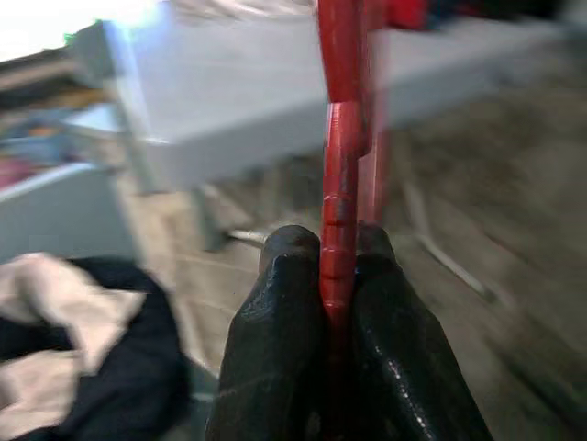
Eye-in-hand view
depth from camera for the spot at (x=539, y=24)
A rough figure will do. 15 inches
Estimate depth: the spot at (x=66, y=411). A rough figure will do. 11 inches
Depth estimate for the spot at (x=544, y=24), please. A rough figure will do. 15 inches
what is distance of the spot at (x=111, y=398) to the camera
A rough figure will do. 11 inches
